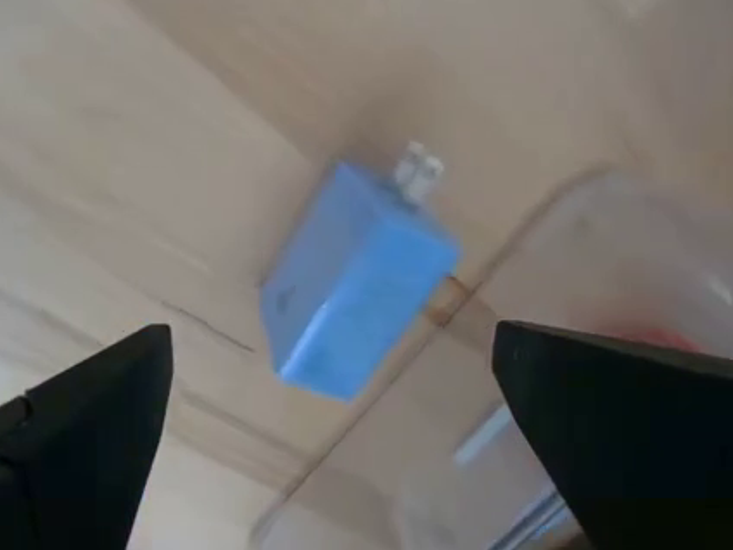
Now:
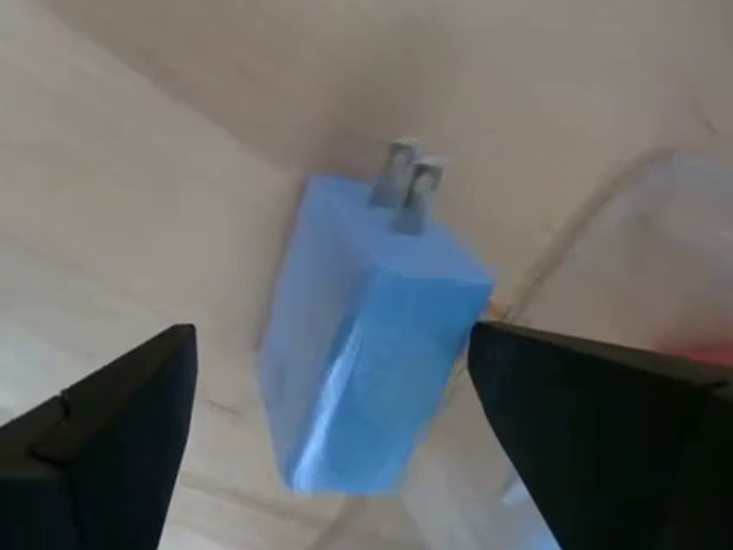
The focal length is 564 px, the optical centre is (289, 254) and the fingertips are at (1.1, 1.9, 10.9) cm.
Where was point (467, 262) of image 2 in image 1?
[444, 237]
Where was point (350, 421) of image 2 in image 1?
[331, 338]
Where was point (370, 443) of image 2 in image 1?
[346, 357]
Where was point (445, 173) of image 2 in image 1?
[439, 172]
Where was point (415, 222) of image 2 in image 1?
[413, 203]
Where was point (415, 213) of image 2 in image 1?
[410, 197]
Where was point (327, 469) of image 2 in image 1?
[309, 369]
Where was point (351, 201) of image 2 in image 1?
[368, 182]
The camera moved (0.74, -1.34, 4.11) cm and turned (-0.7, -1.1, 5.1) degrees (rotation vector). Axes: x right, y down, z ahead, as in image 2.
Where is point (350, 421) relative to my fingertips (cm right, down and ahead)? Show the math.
Match in image 1: (331, 338)
Lens distortion: small
With the camera's turn undone = (331, 338) rotated by (0.7, 1.1, -5.1) degrees = (349, 327)
Shift in y = 327 - 421 = -94 px
Pixels from centre = 327 - 254 = 73 px
Depth = (focal length * move down - pixels from centre * move ahead) / shift = (564 * (-1.34) - 73 * 4.11) / (-94) = (-755.76 - 300.03) / (-94) = -1055.79 / (-94) = 11.2 cm
Right of the camera = (x - centre x) * depth / focal length = (350 - 289) * 11.2 / 564 = 1.2 cm
Down from the camera = (y - centre y) * depth / focal length = (421 - 254) * 11.2 / 564 = 3.3 cm
From the fingertips = (right, down, depth) - fingertips = (1.2, 3.3, 11.2) - (1.1, 1.9, 10.9) = (0.1, 1.4, 0.3) cm
Would closing now pinch that exact spot? maybe
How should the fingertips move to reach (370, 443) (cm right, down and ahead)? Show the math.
Match in image 1: (346, 357)
Lens distortion: small
With the camera's turn undone = (346, 357) rotated by (0.7, 1.1, -5.1) degrees = (365, 344)
Shift in y = 344 - 443 = -99 px
Pixels from centre = 344 - 254 = 90 px
Depth = (focal length * move down - pixels from centre * move ahead) / shift = (564 * (-1.34) - 90 * 4.11) / (-99) = (-755.76 - 369.9) / (-99) = -1125.66 / (-99) = 11.4 cm
Right of the camera = (x - centre x) * depth / focal length = (370 - 289) * 11.4 / 564 = 1.6 cm
Down from the camera = (y - centre y) * depth / focal length = (443 - 254) * 11.4 / 564 = 3.8 cm
From the fingertips = (right, down, depth) - fingertips = (1.6, 3.8, 11.4) - (1.1, 1.9, 10.9) = (0.5, 1.9, 0.5) cm
Would closing now pinch that exact spot? no
